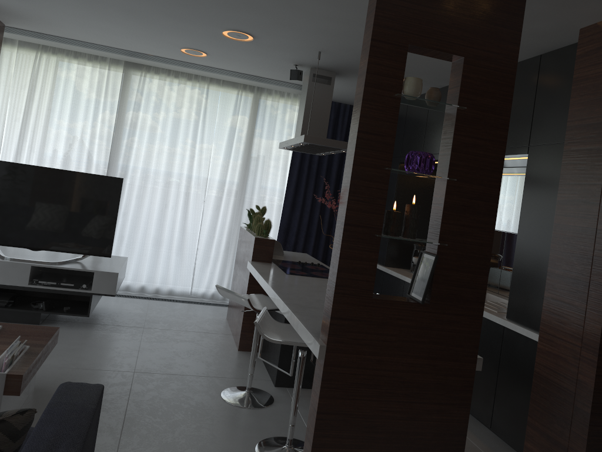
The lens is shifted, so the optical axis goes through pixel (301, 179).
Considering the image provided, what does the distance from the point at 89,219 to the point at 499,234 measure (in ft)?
12.0

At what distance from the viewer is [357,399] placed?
2.24 metres

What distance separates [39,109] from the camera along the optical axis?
5636mm

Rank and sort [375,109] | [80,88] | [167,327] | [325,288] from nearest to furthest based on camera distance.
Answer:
[375,109], [325,288], [167,327], [80,88]

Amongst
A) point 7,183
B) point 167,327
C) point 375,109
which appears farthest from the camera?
point 167,327

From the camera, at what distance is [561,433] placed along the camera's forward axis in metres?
2.67

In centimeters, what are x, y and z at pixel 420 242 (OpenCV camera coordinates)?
(127, 67, 553)

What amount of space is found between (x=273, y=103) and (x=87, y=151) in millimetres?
2160

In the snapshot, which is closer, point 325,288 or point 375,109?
point 375,109

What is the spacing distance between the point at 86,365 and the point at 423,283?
2.50 meters

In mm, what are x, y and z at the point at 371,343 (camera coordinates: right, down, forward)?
(304, 708, 2248)

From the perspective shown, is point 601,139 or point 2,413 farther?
point 601,139

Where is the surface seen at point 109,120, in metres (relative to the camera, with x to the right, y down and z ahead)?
(-2.15, -0.66, 5.81)

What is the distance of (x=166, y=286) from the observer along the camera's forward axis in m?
5.92

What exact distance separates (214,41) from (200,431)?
2.99m

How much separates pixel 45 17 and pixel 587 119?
4.20 metres

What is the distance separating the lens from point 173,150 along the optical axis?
5.90m

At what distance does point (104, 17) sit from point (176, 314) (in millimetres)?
2876

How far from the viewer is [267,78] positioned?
218 inches

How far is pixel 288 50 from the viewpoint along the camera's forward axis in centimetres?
435

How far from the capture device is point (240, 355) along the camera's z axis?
4.27m

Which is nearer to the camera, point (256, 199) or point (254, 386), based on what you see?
point (254, 386)

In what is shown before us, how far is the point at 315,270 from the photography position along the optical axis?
14.4 ft
